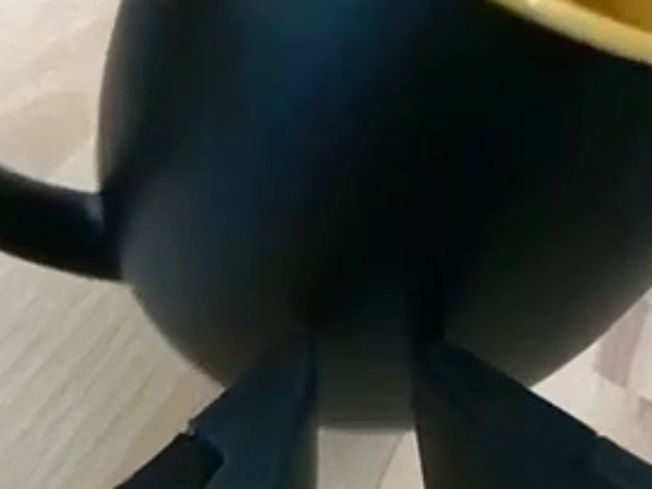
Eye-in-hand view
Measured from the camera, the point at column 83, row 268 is 13.0 cm away.
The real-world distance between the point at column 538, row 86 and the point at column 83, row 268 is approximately 8.0 cm.
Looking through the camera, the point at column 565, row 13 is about 8.0 cm away.
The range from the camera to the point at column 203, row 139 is 10.3 cm.
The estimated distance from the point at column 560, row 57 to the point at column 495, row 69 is 0.7 cm.
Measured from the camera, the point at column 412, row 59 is 8.4 cm away.
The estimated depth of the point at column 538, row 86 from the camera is 8.5 cm.
